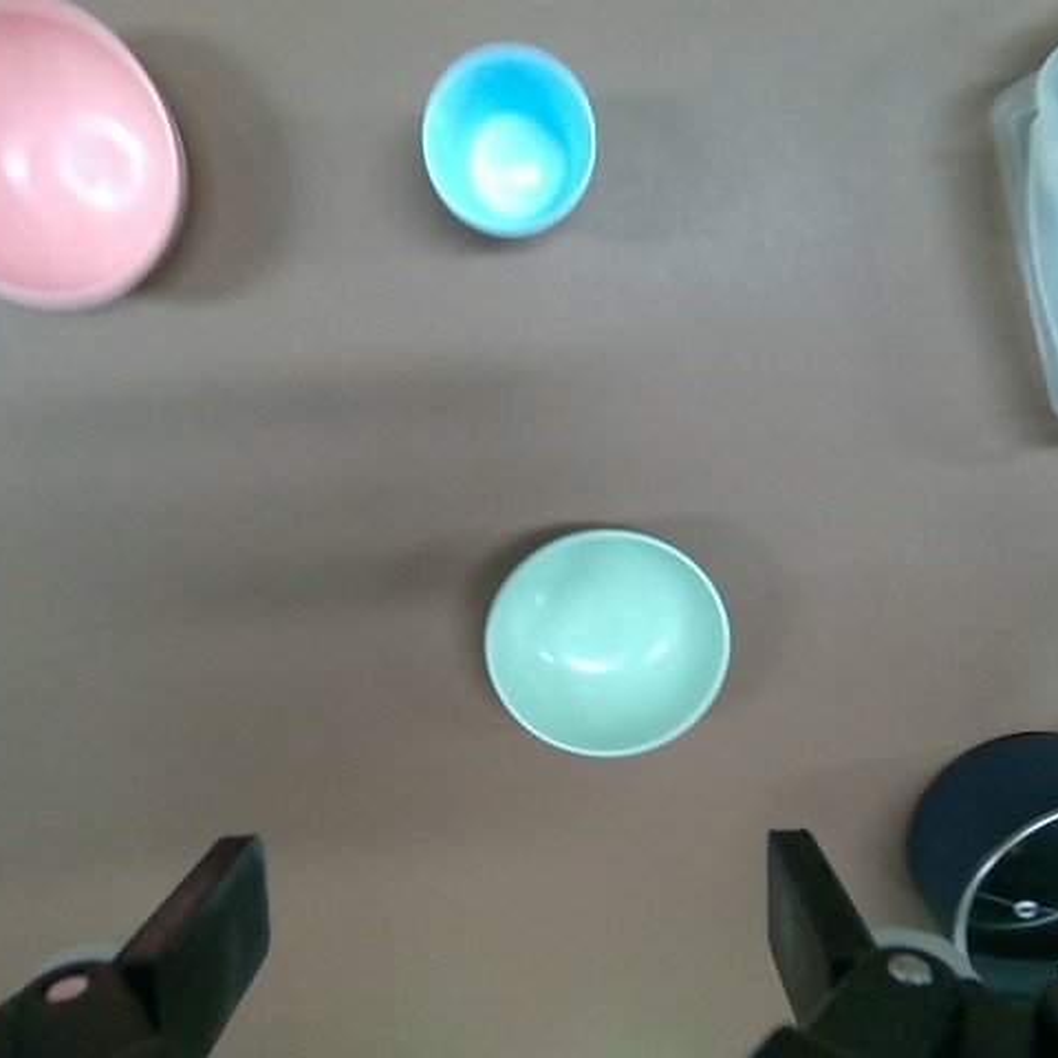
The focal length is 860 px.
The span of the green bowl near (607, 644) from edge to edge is 14.0 cm.
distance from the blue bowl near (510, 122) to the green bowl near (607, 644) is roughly 29.8 cm
